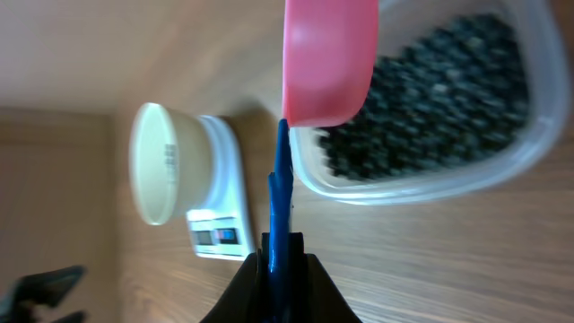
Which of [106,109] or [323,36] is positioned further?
[106,109]

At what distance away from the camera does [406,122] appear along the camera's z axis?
0.21 metres

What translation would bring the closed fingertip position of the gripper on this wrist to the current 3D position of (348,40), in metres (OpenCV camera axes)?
(0.025, -0.082, 0.019)

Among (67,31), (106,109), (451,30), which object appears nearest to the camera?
(451,30)

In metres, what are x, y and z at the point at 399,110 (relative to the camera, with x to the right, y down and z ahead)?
(0.085, -0.037, 0.214)

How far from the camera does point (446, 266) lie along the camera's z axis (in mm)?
219

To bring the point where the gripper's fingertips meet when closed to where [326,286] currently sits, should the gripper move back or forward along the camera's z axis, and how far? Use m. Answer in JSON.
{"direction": "back", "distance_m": 0.025}

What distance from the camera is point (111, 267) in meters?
0.99

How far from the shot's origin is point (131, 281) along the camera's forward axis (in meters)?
0.88

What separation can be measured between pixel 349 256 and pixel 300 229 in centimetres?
6.9

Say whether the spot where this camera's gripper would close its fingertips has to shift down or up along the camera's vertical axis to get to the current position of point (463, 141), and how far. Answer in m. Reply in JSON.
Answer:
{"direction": "up", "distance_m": 0.047}

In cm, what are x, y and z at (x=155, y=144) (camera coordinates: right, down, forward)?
(-20.7, -2.7, 46.8)

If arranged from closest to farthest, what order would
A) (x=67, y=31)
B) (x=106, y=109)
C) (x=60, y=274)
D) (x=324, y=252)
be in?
(x=324, y=252), (x=60, y=274), (x=67, y=31), (x=106, y=109)

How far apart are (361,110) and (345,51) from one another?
121mm

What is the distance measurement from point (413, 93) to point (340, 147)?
0.07 meters

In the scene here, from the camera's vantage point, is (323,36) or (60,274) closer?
(323,36)

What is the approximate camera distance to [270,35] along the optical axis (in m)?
0.36

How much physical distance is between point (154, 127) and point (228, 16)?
7.99 inches

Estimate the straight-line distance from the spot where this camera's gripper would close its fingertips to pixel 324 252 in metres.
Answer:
0.23

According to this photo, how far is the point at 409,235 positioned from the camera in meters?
0.24

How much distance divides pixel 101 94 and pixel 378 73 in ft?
3.05

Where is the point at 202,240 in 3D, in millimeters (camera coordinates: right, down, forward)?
(-134, 130, 477)

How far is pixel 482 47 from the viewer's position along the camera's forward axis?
168 mm

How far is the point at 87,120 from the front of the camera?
102.2cm

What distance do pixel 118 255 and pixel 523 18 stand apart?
45.72 inches

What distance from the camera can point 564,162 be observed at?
6.66 inches

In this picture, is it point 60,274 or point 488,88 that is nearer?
point 488,88
